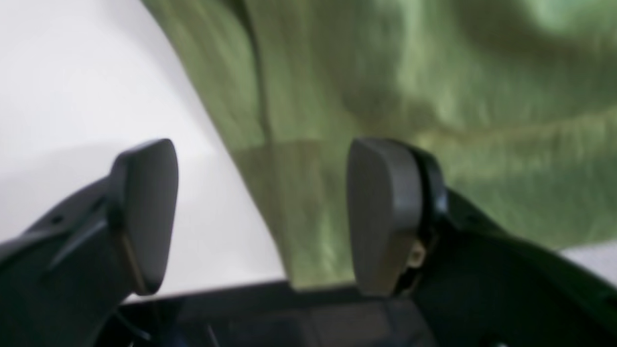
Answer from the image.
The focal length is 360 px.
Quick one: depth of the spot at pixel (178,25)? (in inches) approximately 4.8 inches
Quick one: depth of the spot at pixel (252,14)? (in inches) approximately 4.7 inches
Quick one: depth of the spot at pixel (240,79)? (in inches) approximately 5.0 inches
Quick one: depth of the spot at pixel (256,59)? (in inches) approximately 4.9 inches
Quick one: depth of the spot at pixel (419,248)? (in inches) approximately 3.2 inches
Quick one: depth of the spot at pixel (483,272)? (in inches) approximately 2.8 inches
